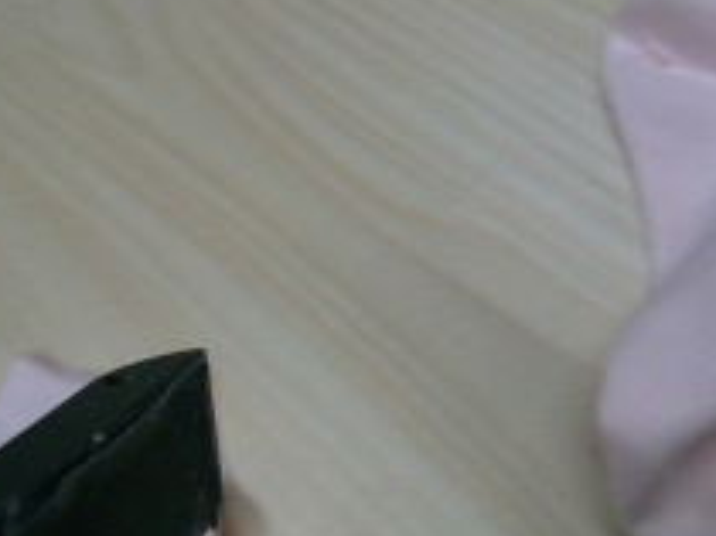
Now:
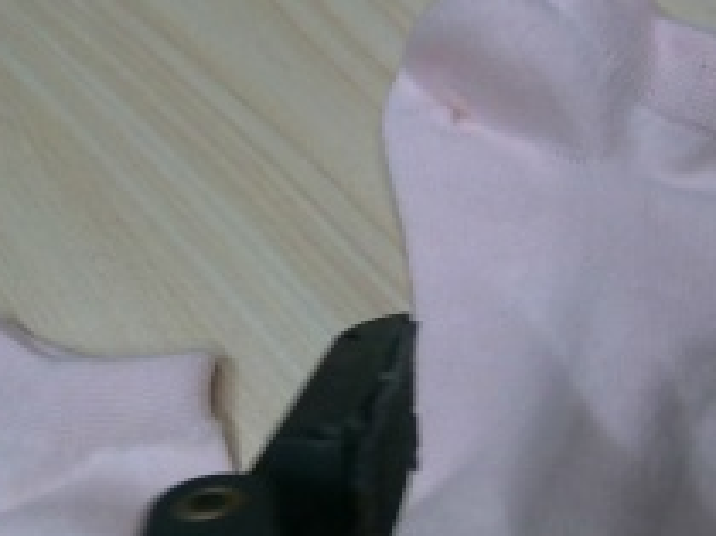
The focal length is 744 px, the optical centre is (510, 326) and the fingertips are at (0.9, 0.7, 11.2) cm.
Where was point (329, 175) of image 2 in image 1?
[273, 226]
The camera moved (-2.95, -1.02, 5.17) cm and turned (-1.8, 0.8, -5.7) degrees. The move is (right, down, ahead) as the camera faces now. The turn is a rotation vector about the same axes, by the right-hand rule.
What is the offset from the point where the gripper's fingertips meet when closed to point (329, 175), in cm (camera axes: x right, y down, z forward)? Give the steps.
In image 1: (273, 226)
Lens distortion: small
Corrected for the turn = (273, 226) rotated by (1.8, -0.8, 5.7) degrees = (273, 178)
Parallax in x = 273 - 329 = -56 px
Pixels from centre = 273 - 510 = -237 px
Depth = (focal length · move right - pixels from centre · move ahead) / parallax = (744 · (-2.95) - (-237) · 5.17) / (-56) = (-2194.8 - (-1225.29)) / (-56) = -969.51 / (-56) = 17.3 cm
Right of the camera = (x - centre x) · depth / focal length = (329 - 510) · 17.3 / 744 = -4.2 cm
Down from the camera = (y - centre y) · depth / focal length = (175 - 326) · 17.3 / 744 = -3.5 cm
Offset = (right, down, depth) - fingertips = (-4.2, -3.5, 17.3) - (0.9, 0.7, 11.2) = (-5.1, -4.2, 6.1) cm
Between the fingers? no
